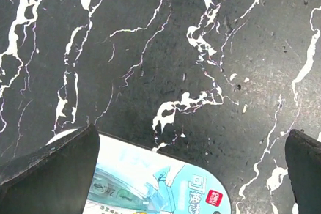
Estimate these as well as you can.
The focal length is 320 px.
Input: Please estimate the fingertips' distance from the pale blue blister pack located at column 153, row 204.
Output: 13.4 centimeters.
